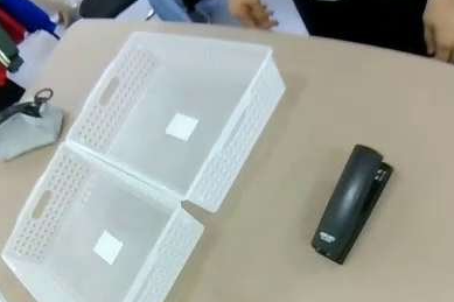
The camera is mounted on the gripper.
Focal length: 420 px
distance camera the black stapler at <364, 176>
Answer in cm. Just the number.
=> 39.4
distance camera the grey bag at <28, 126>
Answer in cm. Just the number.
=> 79.2
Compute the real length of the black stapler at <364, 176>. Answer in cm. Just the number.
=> 11.5
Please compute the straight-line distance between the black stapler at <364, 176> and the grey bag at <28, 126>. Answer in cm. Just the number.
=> 65.9
